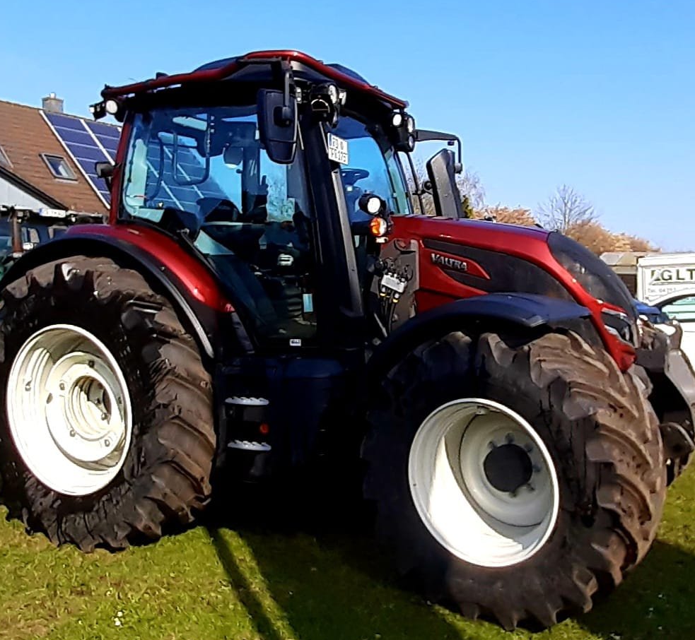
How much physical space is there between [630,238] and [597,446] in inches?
1580

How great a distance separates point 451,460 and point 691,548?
146cm

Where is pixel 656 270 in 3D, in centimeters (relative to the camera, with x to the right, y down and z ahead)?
(536, -85, 1405)

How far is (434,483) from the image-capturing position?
3.40m

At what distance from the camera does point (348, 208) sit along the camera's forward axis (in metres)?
4.07

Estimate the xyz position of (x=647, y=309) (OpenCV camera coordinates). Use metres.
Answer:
(1.78, -0.06, 4.82)

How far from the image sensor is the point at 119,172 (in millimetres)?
4459

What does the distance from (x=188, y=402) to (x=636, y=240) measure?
131 feet

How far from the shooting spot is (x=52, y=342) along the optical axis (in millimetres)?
4229

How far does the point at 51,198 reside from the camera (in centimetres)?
2285

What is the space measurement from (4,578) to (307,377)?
159cm

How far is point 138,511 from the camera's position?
12.2 ft

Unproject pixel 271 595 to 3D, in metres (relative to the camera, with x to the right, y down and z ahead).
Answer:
(-0.32, 1.15, 3.42)

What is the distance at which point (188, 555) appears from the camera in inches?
150

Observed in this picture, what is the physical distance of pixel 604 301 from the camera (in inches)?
141

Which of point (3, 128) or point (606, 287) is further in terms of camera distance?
point (3, 128)

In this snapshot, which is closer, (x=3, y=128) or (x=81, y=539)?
(x=81, y=539)

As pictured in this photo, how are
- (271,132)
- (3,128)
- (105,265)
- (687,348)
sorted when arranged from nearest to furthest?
(271,132)
(105,265)
(687,348)
(3,128)

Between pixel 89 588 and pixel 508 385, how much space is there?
197cm

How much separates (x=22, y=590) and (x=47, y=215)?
29.6ft

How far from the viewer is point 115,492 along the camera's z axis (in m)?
3.86

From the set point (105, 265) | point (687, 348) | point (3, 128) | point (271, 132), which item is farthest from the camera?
point (3, 128)
